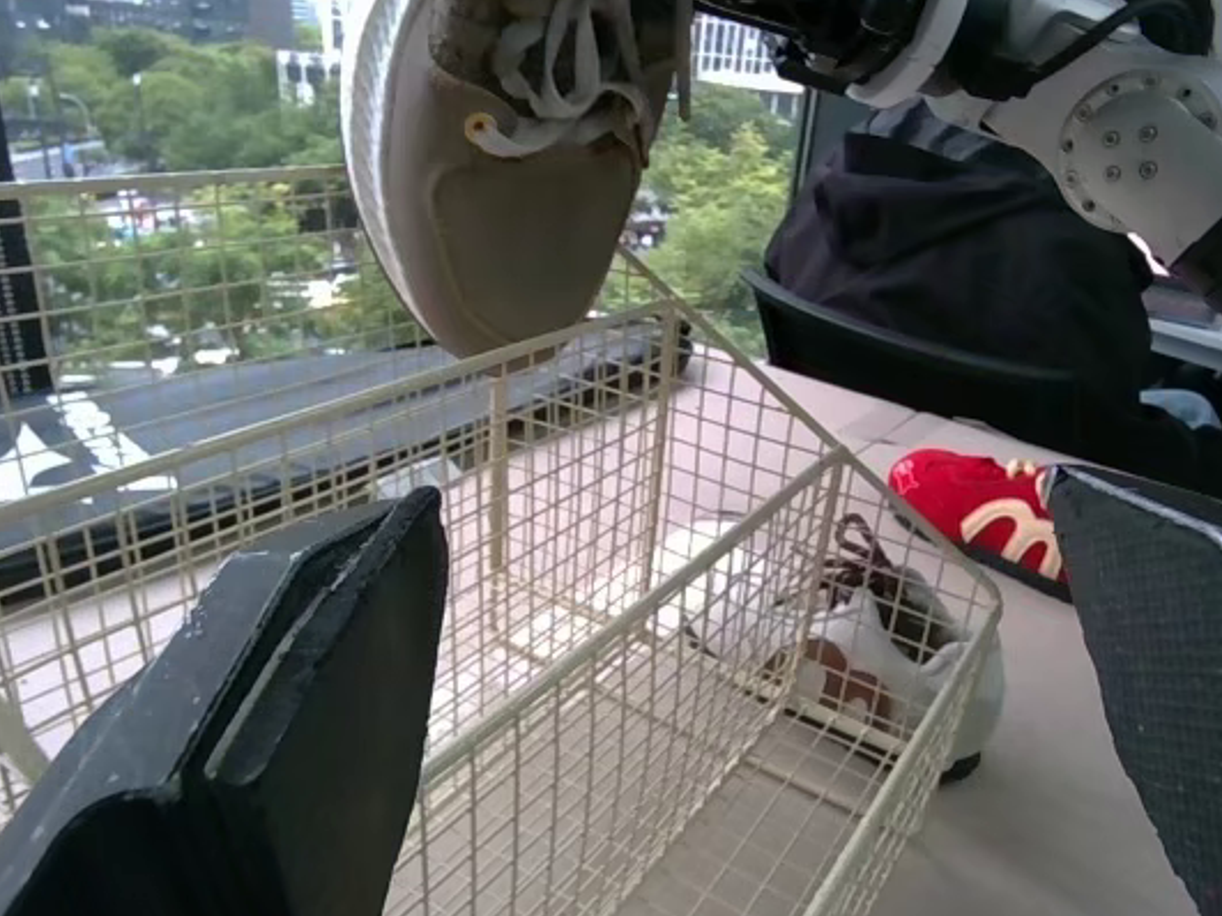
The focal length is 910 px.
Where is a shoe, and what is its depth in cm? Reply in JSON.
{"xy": [518, 42], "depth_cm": 22.5}
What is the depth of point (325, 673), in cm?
6.5
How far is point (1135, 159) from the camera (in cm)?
29.7
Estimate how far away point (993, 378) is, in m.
0.831
